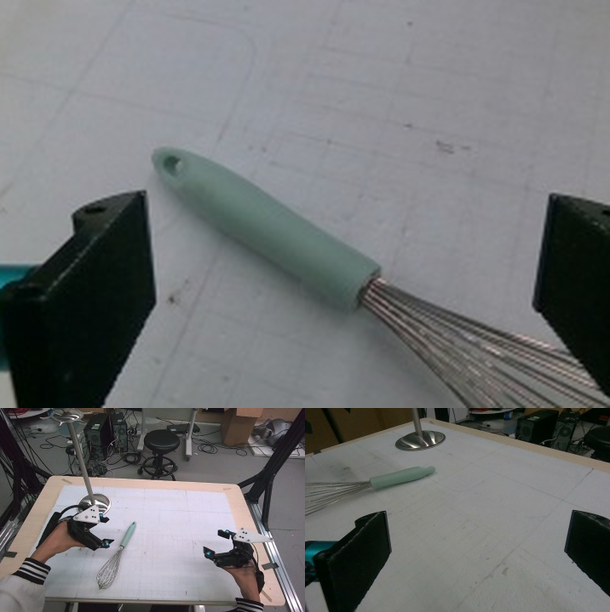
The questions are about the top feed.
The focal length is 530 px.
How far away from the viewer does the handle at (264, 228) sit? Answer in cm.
22.6 centimeters
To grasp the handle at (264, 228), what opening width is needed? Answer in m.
0.023 meters
